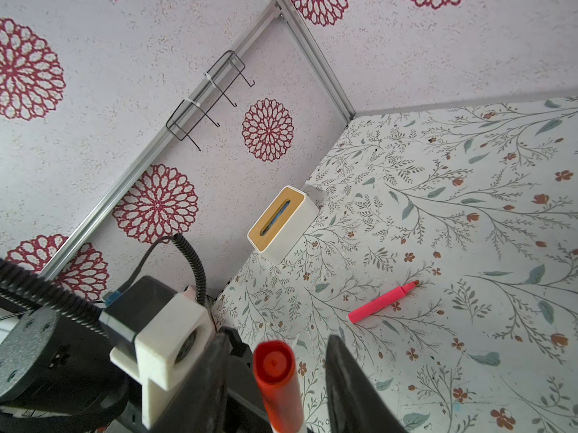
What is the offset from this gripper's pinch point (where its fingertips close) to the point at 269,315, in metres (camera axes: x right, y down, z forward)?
(-0.038, 0.154, 0.439)

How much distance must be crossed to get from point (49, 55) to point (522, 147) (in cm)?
87.3

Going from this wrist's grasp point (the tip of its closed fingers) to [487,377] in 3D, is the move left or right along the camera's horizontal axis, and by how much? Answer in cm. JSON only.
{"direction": "right", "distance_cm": 22.1}

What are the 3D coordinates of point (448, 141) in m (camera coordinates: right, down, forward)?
(0.311, -0.139, 0.488)

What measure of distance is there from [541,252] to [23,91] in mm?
895

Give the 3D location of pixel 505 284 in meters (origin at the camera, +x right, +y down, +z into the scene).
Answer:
(0.264, 0.078, 0.313)

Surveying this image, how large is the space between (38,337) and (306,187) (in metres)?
0.634

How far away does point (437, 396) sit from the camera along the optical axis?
0.296 metres

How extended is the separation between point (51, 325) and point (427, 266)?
434 millimetres

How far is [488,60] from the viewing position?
0.460m

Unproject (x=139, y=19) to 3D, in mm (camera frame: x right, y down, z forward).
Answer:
(-335, -412, 511)

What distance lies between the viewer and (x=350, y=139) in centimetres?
71.4

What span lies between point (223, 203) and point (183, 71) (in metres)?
0.337

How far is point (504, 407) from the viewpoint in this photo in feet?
0.855

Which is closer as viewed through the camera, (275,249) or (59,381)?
(59,381)

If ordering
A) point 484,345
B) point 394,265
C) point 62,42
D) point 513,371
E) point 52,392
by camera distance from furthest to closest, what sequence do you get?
point 62,42, point 394,265, point 484,345, point 513,371, point 52,392

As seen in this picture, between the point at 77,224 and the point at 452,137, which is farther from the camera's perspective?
the point at 77,224

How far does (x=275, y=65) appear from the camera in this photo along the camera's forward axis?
684 millimetres

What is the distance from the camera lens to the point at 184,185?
2.135ft

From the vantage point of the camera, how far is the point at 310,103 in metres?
0.771

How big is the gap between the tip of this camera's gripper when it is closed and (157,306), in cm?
7.0

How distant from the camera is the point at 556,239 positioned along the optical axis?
12.10 inches

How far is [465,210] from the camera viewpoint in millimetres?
393

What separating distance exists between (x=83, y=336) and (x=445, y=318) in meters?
0.391

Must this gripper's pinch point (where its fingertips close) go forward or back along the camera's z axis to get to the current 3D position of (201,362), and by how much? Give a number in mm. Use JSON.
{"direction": "back", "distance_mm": 19}

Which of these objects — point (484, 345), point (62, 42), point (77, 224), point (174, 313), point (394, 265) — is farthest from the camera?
point (77, 224)

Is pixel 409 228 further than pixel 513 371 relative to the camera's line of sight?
Yes
